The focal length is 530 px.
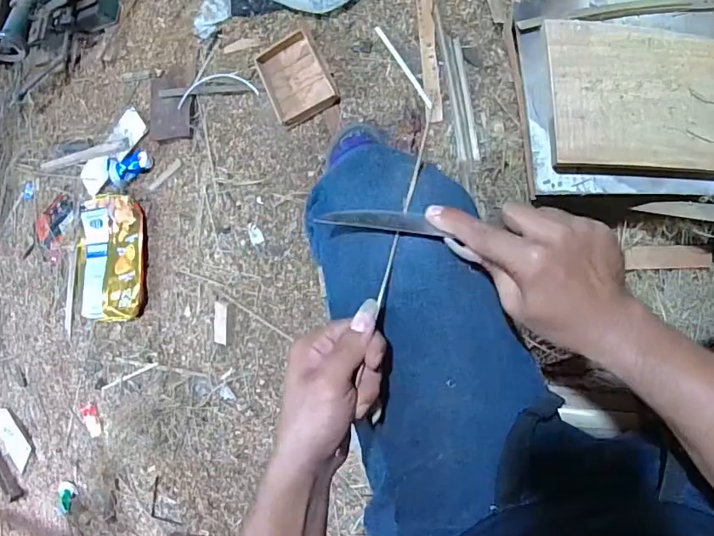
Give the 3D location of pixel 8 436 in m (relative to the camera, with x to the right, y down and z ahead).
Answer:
(-1.044, 0.464, 1.243)

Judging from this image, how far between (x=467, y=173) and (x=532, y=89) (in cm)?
25.5

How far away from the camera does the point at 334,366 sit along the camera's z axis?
0.355 meters

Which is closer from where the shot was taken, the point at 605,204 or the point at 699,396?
the point at 699,396

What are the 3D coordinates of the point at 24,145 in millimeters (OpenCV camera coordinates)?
(-913, -356, 1206)

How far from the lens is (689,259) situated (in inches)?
28.64

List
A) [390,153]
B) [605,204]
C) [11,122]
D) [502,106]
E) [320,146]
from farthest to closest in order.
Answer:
[11,122], [320,146], [502,106], [605,204], [390,153]

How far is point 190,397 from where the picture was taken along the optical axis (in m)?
1.021

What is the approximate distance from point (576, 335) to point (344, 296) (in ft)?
0.603

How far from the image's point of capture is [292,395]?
357mm

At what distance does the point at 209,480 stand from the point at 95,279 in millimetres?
521

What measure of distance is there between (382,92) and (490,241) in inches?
25.76

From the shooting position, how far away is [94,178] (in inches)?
42.80

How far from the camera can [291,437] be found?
35.3 cm

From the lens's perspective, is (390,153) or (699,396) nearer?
(699,396)

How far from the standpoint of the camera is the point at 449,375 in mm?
391

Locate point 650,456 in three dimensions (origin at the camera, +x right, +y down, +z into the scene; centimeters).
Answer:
(27.7, 17.3, 41.5)

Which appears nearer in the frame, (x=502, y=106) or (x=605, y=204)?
(x=605, y=204)

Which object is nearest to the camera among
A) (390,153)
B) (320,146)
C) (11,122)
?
(390,153)

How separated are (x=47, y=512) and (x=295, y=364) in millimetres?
1306

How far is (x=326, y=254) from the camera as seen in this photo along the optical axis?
0.429m

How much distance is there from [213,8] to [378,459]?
93.6 cm

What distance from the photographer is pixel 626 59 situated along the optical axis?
56.8cm
